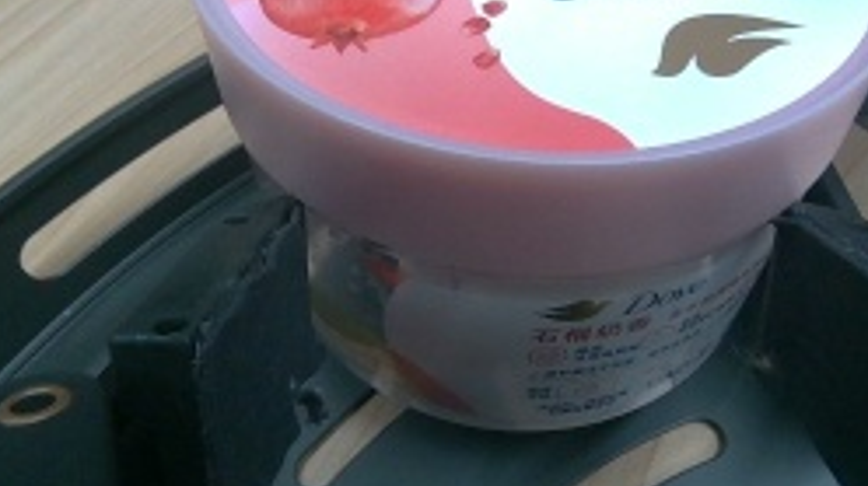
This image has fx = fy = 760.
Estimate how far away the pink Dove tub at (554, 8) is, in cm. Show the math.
Real size ≈ 6.6 cm
Edges: (232, 118), (852, 118)
Size in the image = 852 − 232 = 620 px
Distance = focal length × real size ÷ size in the image = 760 × 6.6 ÷ 620 = 8.1 cm
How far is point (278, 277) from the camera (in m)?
0.082
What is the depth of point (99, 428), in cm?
6.2
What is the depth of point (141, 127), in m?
0.156
